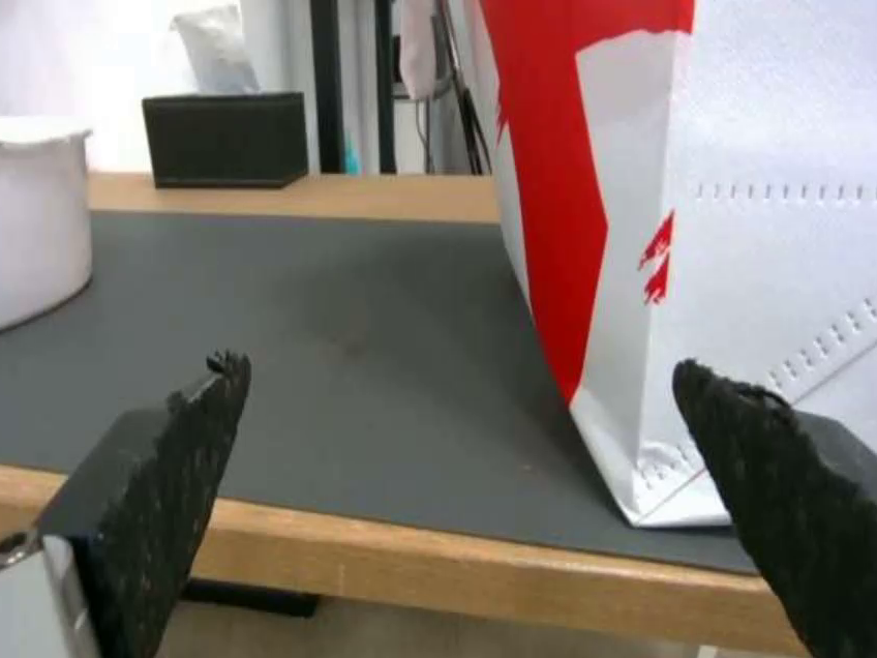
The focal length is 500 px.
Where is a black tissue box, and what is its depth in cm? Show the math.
Position in the image: (207, 141)
Opposite edges: (148, 144), (305, 139)
Size in the image = √((305 − 148)² + (144 − 139)²) = 157 px
Physical size ≈ 22.6 cm
Depth = focal length × physical size ÷ size in the image = 500 × 22.6 ÷ 157 = 72.0 cm
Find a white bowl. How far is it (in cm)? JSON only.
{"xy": [3, 182], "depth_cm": 30.9}
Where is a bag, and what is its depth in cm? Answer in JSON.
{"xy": [703, 158], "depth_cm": 16.5}
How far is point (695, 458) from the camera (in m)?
0.197
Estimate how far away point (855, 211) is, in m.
0.166
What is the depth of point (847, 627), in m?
0.077
